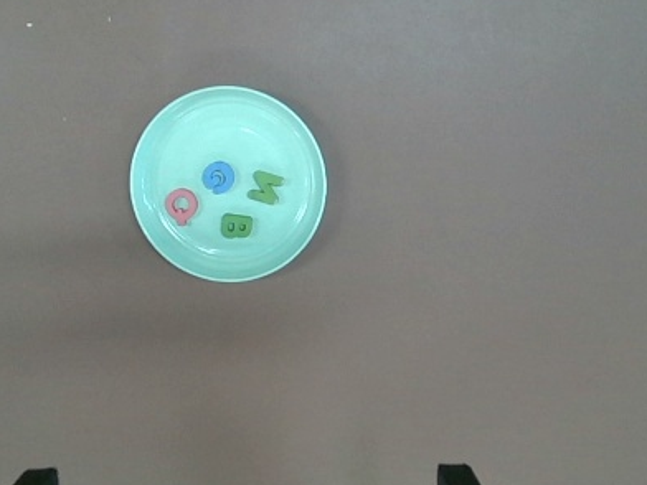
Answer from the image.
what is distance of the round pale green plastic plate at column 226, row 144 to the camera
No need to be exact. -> It's 66 cm away.
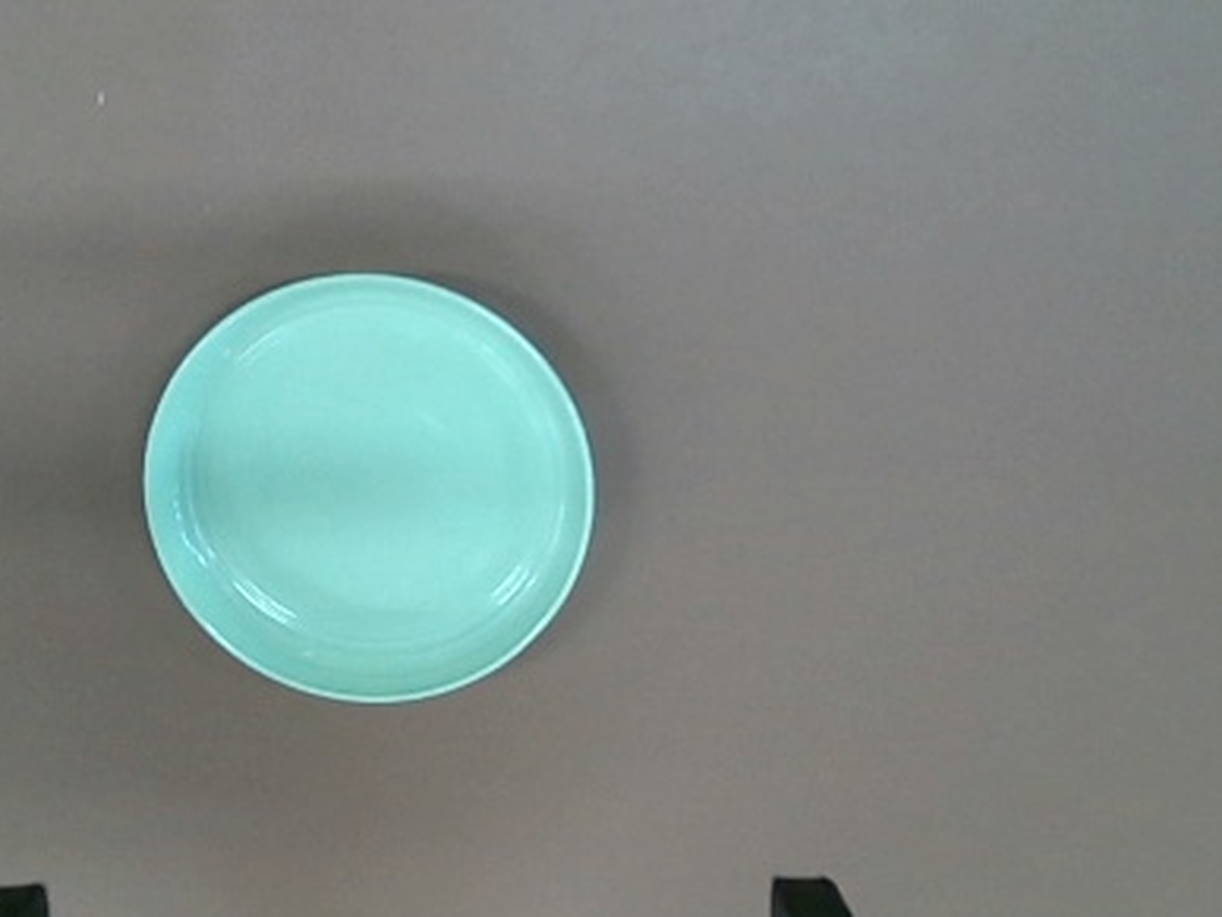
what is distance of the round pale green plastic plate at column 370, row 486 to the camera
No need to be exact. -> It's 56 cm away.
